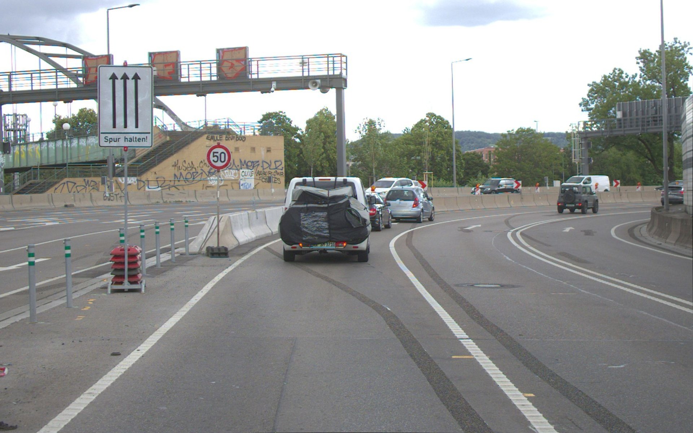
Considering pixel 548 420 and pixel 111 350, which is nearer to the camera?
pixel 548 420

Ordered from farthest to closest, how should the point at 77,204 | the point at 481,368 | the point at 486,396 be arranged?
the point at 77,204, the point at 481,368, the point at 486,396

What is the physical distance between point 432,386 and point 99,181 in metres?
70.9

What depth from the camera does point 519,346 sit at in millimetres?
12951

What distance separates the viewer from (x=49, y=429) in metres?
8.21

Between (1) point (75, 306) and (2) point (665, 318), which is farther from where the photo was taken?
(1) point (75, 306)

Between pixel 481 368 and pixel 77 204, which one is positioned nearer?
pixel 481 368

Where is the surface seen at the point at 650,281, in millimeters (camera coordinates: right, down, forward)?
(5697, 1286, 22966)

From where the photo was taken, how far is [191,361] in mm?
11643

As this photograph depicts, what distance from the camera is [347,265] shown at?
87.2ft

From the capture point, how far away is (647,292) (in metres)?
20.2

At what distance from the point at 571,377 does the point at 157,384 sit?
11.7ft

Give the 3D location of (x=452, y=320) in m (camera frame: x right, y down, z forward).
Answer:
(1.36, 1.35, 15.48)

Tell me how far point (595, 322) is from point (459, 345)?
9.76ft

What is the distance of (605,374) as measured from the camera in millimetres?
11031

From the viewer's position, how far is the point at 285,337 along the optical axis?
44.6ft

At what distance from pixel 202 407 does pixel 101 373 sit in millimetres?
1969

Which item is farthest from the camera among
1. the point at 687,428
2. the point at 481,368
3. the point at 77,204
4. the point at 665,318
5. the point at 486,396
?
the point at 77,204

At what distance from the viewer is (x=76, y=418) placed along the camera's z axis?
8638mm

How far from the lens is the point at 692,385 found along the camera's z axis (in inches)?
405

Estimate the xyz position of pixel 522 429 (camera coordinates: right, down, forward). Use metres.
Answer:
(1.21, 1.46, 8.37)

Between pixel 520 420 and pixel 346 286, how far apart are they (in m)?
12.0

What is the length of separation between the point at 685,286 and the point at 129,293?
9.80 meters
